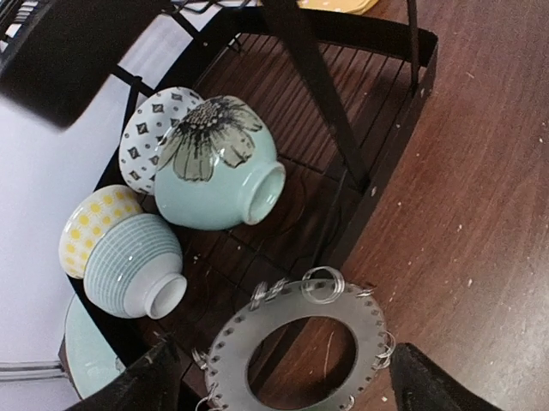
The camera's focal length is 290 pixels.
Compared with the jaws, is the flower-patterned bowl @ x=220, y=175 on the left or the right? Left.
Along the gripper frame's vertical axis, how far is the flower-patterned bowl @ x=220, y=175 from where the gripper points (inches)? Up: 1.2 inches.
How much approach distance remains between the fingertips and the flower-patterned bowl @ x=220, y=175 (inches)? 4.7 inches.
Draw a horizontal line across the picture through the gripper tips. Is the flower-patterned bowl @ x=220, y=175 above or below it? Above.
